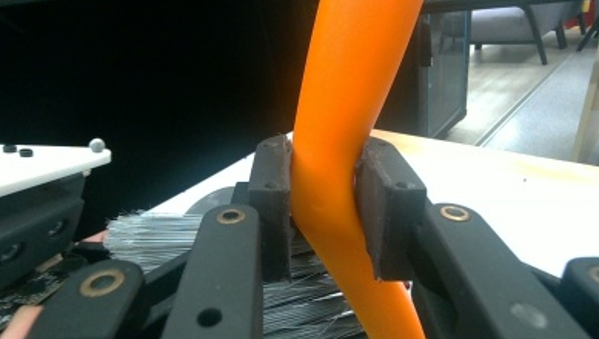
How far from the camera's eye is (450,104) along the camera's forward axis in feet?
6.110

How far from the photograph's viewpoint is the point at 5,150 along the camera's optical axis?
0.447 feet

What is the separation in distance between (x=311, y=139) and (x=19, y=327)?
11.8 cm

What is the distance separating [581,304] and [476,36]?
11.108 ft

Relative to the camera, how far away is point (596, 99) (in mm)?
1246

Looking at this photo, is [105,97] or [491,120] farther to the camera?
[491,120]

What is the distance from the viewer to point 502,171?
0.454 metres

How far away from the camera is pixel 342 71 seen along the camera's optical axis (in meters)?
0.081

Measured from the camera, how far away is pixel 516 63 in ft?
9.924

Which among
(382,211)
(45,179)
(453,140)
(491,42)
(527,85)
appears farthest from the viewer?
(491,42)

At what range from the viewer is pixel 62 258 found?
0.153 m

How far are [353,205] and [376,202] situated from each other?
1.6cm

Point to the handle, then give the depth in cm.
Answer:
(350, 76), 8.1 cm

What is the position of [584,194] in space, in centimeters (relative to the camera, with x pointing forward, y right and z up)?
(36.1, 30.9, -2.7)

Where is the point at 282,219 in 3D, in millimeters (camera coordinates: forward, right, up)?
(76, -4, -11)

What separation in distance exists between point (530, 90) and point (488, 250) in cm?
291.9

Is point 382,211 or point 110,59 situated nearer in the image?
point 382,211

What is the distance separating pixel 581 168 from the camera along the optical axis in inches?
17.08
